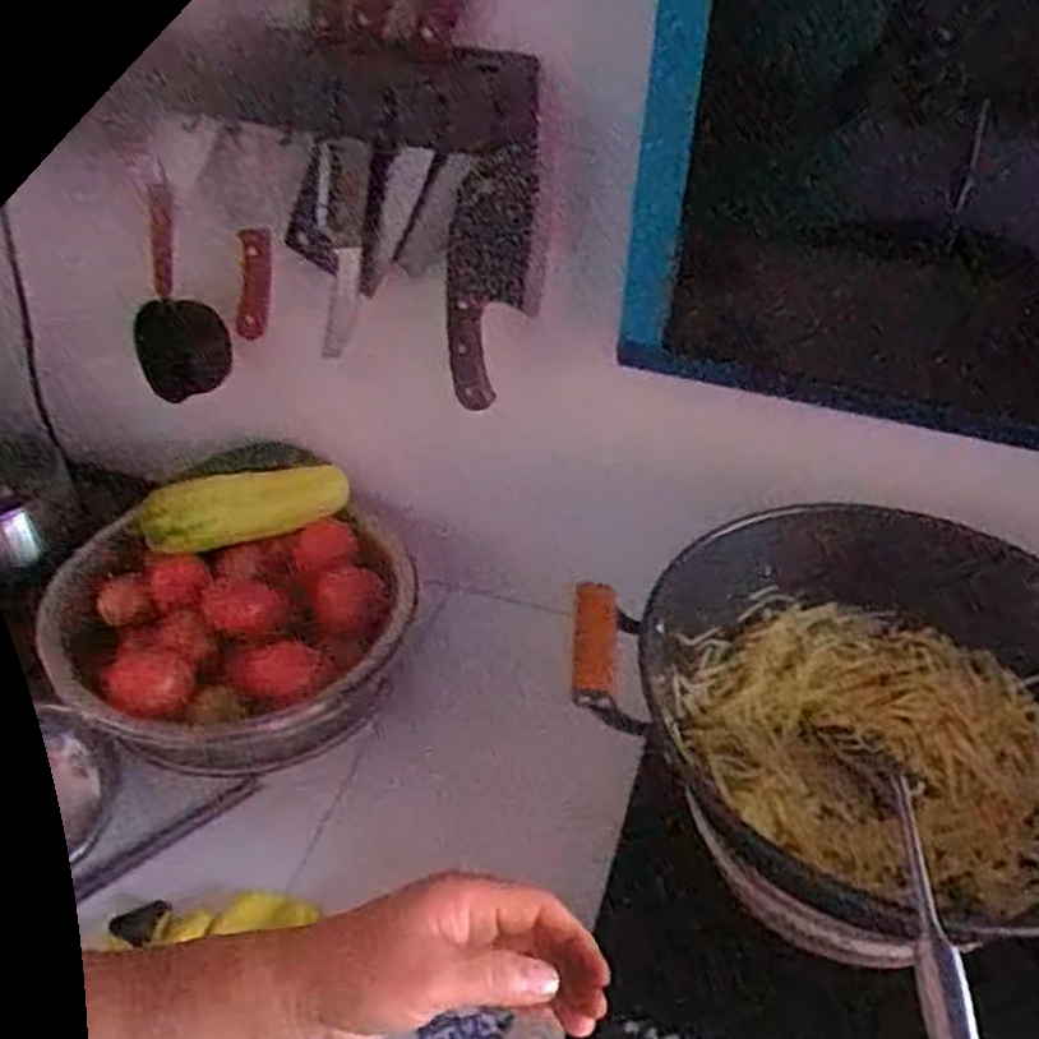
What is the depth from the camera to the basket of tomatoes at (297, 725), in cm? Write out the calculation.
Opposite edges: (362, 497), (117, 742)
True size across the view: about 33.7 cm
Size in the image = sqrt((362 - 117)^2 + (742 - 497)^2) = 346 px
Focal length: about 970 px
Depth = focal length * true size / size in the image = 970 * 33.7 / 346 = 94.5 cm
